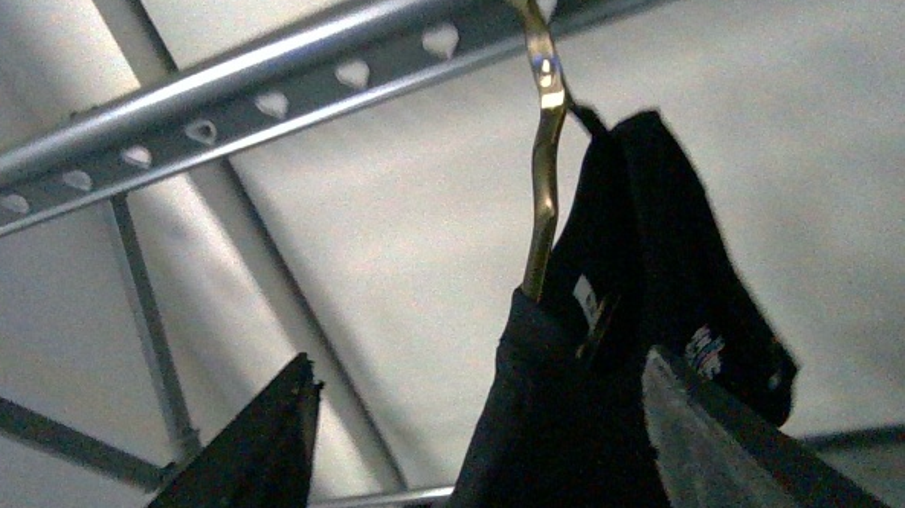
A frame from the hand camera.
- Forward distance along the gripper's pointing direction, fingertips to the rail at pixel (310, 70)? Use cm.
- 23.5 centimetres.
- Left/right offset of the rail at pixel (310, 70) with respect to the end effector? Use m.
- Left by 0.064 metres.
